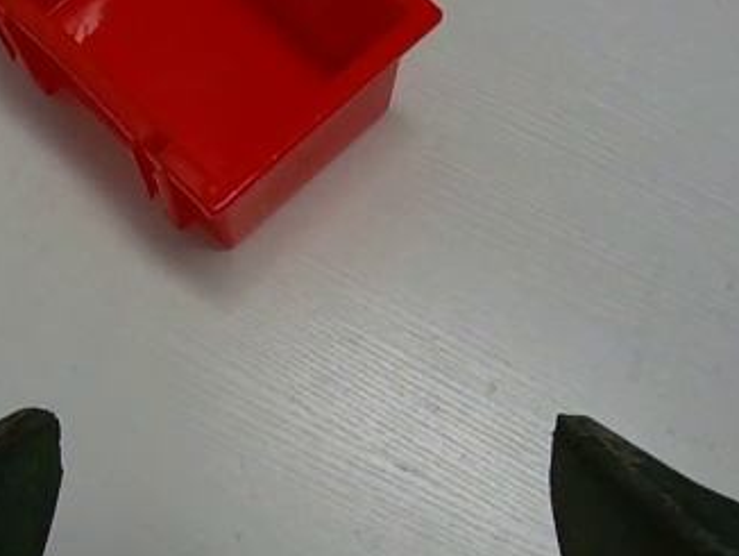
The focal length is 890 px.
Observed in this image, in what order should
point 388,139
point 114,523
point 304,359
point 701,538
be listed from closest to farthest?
point 701,538 < point 114,523 < point 304,359 < point 388,139

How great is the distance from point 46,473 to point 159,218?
26.2 cm

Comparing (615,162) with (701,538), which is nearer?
(701,538)

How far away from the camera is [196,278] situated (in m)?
0.387

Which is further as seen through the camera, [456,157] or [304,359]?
[456,157]

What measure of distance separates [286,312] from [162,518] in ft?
0.332

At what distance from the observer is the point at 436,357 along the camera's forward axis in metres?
0.386

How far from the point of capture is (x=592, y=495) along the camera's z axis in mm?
123

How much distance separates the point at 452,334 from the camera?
39.0 centimetres

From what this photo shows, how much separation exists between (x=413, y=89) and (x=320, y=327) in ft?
0.402

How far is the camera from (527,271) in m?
0.402

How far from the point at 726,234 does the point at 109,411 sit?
286mm

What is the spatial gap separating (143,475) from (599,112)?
0.265m

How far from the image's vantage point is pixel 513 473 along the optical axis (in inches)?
14.73

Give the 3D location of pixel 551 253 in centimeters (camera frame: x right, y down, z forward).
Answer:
(8.2, -1.1, 40.5)

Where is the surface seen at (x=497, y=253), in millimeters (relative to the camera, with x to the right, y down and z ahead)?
(57, -11, 403)

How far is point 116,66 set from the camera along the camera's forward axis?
41.2cm

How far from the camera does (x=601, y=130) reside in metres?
0.425

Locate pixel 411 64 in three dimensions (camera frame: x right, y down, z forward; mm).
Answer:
(19, -100, 427)

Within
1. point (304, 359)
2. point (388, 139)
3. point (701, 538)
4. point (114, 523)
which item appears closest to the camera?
point (701, 538)

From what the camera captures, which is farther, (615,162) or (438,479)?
(615,162)

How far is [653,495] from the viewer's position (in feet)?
0.339

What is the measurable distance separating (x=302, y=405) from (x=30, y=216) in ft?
0.481
